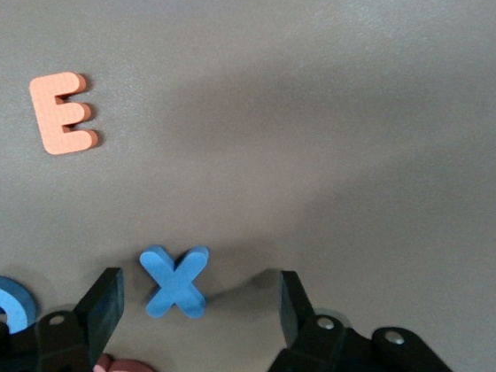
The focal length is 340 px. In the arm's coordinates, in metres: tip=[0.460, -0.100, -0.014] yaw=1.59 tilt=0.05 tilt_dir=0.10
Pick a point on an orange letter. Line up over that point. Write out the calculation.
Orange letter: pixel (55, 114)
Where the gripper would land: (200, 292)
Gap right in the picture ≈ -0.055 m
Gap up in the picture ≈ 0.086 m
Picture right, in the arm's axes = (cos(yaw), sin(yaw)) = (cos(1.59), sin(1.59)) = (-0.019, 1.000)
Picture up, in the arm's axes = (-sin(yaw), cos(yaw)) = (-1.000, -0.019)
Move = gap right × picture right + gap up × picture up = -0.055 × (-0.019, 1.000) + 0.086 × (-1.000, -0.019) = (-0.085, -0.057) m
Goal = tip + move = (0.460, -0.100) + (-0.085, -0.057) = (0.375, -0.157) m
Length of the move = √((-0.085)² + (-0.057)²) = 0.102 m
Lined up already (within 0.02 m)? 0.102 ≥ 0.02, so no
